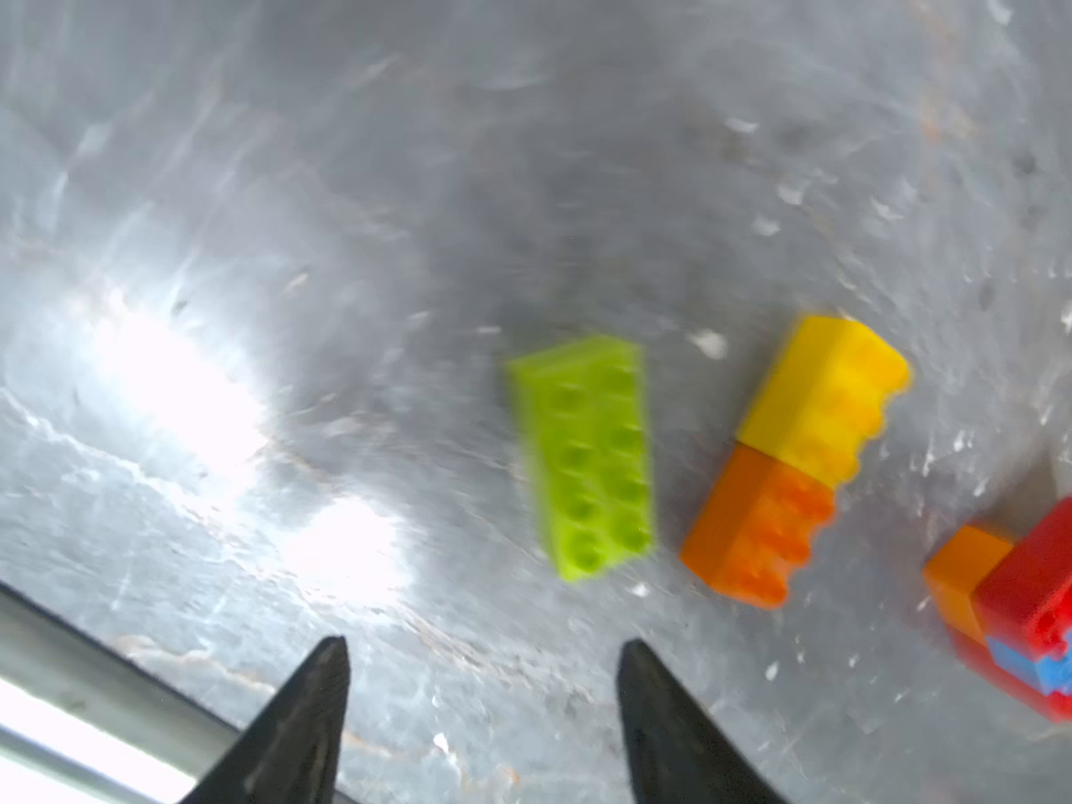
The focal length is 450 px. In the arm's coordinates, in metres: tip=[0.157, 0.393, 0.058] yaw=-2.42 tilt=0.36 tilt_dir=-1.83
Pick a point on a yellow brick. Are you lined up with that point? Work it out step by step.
Yellow brick: pixel (837, 375)
Spot straight below the gripper: (446, 529)
Gap right in the picture ≈ 0.127 m
Gap up in the picture ≈ 0.044 m
Picture right, in the arm's axes = (cos(yaw), sin(yaw)) = (cos(-2.42), sin(-2.42)) = (-0.751, -0.661)
Picture up, in the arm's axes = (-sin(yaw), cos(yaw)) = (0.661, -0.751)
Move = gap right × picture right + gap up × picture up = 0.127 × (-0.751, -0.661) + 0.044 × (0.661, -0.751) = (-0.066, -0.117) m
Goal = tip + move = (0.157, 0.393) + (-0.066, -0.117) = (0.091, 0.276) m
Length of the move = √((-0.066)² + (-0.117)²) = 0.134 m
Lined up (within 0.02 m)? 0.134 ≥ 0.02, so no
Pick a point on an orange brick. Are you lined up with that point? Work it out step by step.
Orange brick: pixel (765, 509)
Spot straight below the gripper: (446, 529)
Gap right in the picture ≈ 0.109 m
Gap up in the picture ≈ 0.000 m
Picture right, in the arm's axes = (cos(yaw), sin(yaw)) = (cos(-2.42), sin(-2.42)) = (-0.751, -0.661)
Picture up, in the arm's axes = (-sin(yaw), cos(yaw)) = (0.661, -0.751)
Move = gap right × picture right + gap up × picture up = 0.109 × (-0.751, -0.661) + 0.000 × (0.661, -0.751) = (-0.082, -0.072) m
Goal = tip + move = (0.157, 0.393) + (-0.082, -0.072) = (0.075, 0.321) m
Length of the move = √((-0.082)² + (-0.072)²) = 0.109 m
Lined up (within 0.02 m)? 0.109 ≥ 0.02, so no
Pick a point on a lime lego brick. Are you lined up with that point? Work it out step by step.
Lime lego brick: pixel (577, 383)
Spot straight below the gripper: (446, 529)
Gap right in the picture ≈ 0.031 m
Gap up in the picture ≈ 0.047 m
Picture right, in the arm's axes = (cos(yaw), sin(yaw)) = (cos(-2.42), sin(-2.42)) = (-0.751, -0.661)
Picture up, in the arm's axes = (-sin(yaw), cos(yaw)) = (0.661, -0.751)
Move = gap right × picture right + gap up × picture up = 0.031 × (-0.751, -0.661) + 0.047 × (0.661, -0.751) = (0.008, -0.056) m
Goal = tip + move = (0.157, 0.393) + (0.008, -0.056) = (0.165, 0.337) m
Length of the move = √(0.008² + (-0.056)²) = 0.057 m
Lined up (within 0.02 m)? 0.057 ≥ 0.02, so no
